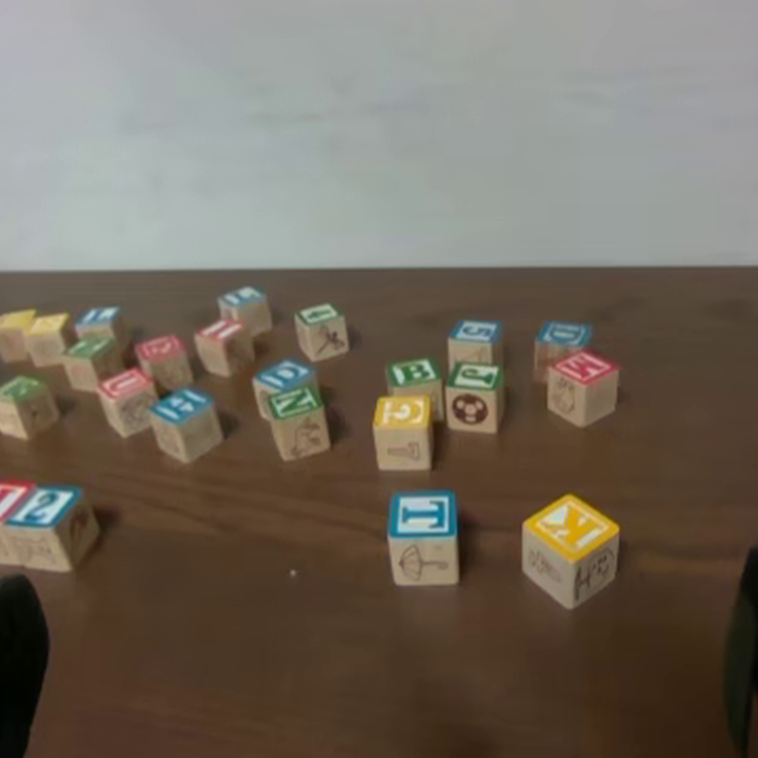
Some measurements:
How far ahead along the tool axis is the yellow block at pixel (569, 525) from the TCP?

6.7 inches

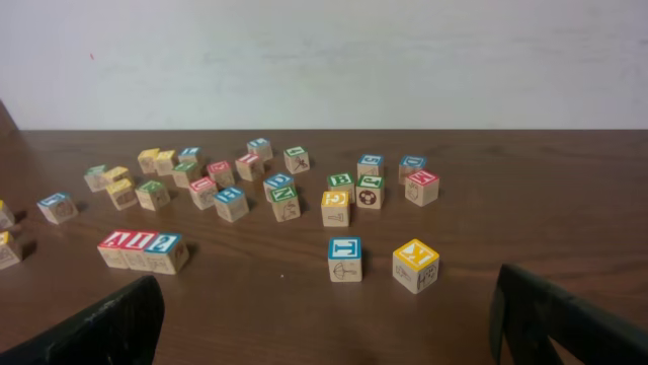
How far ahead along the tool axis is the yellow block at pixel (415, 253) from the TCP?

6.7 inches

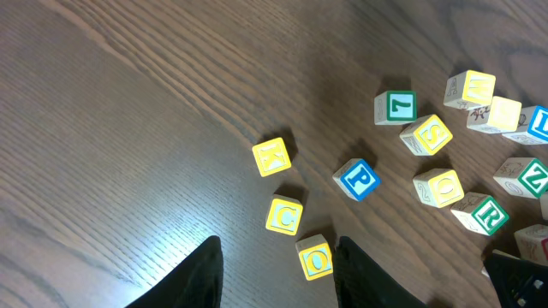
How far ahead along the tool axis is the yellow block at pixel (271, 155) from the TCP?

6.4 inches

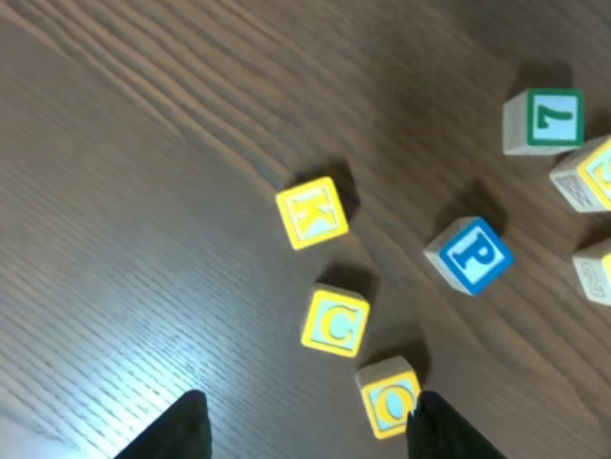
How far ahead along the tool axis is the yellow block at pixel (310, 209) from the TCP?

6.5 inches

